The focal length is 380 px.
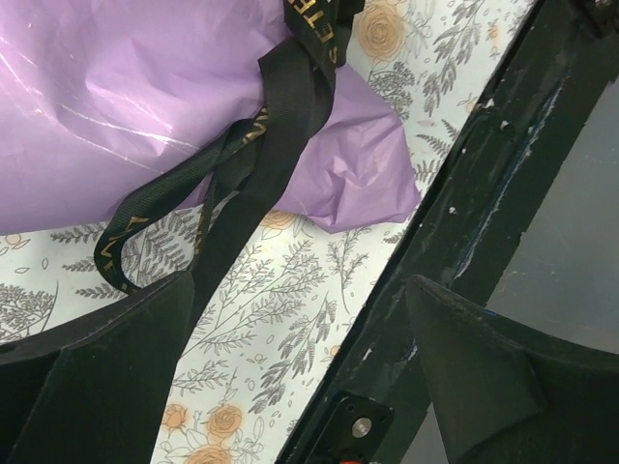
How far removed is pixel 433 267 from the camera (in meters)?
0.343

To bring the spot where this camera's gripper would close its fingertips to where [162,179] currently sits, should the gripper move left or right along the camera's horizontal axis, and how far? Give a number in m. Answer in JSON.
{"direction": "left", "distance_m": 0.055}

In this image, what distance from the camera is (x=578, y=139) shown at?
0.380 metres

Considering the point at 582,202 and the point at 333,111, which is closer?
the point at 333,111

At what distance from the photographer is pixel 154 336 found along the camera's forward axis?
4.37 inches

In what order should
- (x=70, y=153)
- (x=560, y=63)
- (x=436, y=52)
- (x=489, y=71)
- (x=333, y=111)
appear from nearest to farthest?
(x=70, y=153) < (x=333, y=111) < (x=436, y=52) < (x=489, y=71) < (x=560, y=63)

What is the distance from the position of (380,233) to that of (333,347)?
103mm

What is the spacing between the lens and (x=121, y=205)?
0.485 ft

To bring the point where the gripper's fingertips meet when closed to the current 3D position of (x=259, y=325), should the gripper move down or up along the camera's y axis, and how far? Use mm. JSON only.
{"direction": "down", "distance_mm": 50}

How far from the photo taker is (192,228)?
253 millimetres

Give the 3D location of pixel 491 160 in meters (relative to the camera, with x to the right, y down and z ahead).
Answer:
(0.173, -0.068, 0.344)

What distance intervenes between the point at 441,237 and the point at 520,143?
119mm

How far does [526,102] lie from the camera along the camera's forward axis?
345 mm

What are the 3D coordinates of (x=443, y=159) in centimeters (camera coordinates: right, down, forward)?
(11.9, -6.5, 31.9)

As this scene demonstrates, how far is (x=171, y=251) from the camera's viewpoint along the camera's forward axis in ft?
0.824

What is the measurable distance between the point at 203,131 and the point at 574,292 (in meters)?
0.462

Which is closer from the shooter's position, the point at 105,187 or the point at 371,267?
the point at 105,187

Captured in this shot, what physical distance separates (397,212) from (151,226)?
0.163 m

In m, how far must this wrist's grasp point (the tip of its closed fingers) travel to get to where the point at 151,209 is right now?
0.066

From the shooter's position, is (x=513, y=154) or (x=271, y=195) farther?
(x=513, y=154)

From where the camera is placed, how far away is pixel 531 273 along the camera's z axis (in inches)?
15.56

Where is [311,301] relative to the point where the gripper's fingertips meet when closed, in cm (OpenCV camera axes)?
(0.9, 3.4, 15.0)

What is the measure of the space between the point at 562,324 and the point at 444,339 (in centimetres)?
42.4

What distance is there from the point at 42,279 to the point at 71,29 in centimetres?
15.7

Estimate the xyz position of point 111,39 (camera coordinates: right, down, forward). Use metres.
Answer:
(-0.072, -0.074, 0.142)

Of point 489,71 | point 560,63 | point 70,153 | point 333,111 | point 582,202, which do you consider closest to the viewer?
point 70,153

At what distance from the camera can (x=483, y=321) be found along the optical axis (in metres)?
0.094
